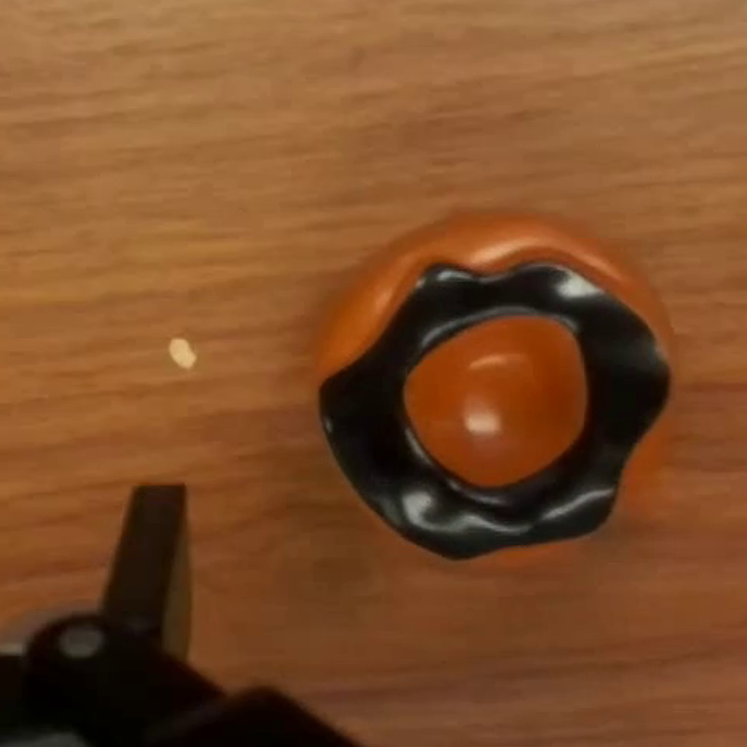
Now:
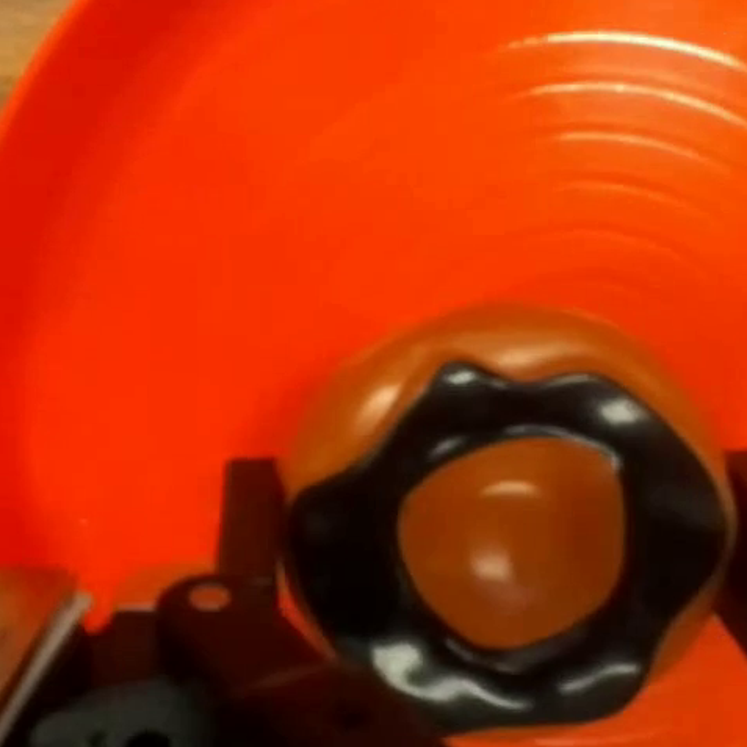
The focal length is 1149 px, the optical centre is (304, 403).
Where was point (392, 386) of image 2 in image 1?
moved
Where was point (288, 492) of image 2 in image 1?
moved
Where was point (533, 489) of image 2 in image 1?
moved
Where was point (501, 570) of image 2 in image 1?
moved
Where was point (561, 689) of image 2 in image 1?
moved
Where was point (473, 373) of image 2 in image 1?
moved
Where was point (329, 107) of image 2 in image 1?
out of view
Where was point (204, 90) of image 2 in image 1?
out of view
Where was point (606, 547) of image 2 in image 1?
moved
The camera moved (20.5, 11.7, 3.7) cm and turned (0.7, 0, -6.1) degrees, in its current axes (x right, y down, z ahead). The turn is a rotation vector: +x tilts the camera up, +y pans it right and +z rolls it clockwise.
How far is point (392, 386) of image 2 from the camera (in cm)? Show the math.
In image 1: it moved, so can't triangulate
Estimated depth ≈ 14.4 cm
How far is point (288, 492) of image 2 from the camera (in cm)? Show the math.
In image 1: it moved, so can't triangulate
Estimated depth ≈ 15.1 cm
